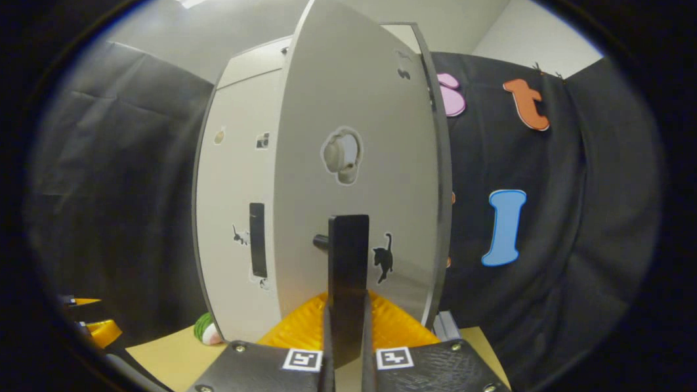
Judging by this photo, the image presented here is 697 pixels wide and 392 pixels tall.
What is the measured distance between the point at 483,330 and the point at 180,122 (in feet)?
6.16

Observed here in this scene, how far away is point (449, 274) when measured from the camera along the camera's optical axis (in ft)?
2.08

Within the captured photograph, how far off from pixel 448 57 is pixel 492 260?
3.065ft

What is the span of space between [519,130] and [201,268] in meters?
1.11

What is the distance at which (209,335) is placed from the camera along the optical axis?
1.461 feet

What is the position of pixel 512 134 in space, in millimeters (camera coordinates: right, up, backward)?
(586, 257, -554)

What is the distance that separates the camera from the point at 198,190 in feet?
1.32

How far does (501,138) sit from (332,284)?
30.38 inches

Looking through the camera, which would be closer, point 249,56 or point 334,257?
point 334,257

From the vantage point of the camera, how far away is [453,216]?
627mm

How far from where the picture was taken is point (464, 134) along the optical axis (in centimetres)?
61.6

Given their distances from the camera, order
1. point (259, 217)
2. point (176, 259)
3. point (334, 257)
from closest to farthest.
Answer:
1. point (334, 257)
2. point (259, 217)
3. point (176, 259)

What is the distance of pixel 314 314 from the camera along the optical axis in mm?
100

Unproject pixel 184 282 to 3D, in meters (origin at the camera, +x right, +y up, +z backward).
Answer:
(-0.902, -0.520, -0.799)

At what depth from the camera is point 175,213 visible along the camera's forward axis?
788mm

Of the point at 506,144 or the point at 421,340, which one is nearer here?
the point at 421,340

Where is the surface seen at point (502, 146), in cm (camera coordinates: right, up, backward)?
(53.3, 20.4, -57.0)

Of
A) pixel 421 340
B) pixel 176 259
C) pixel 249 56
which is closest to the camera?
pixel 421 340

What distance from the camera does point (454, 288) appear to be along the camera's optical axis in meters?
0.63

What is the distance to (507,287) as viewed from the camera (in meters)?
0.57

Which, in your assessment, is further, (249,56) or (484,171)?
(484,171)

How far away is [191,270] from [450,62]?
5.400ft

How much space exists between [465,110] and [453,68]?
24.1 centimetres
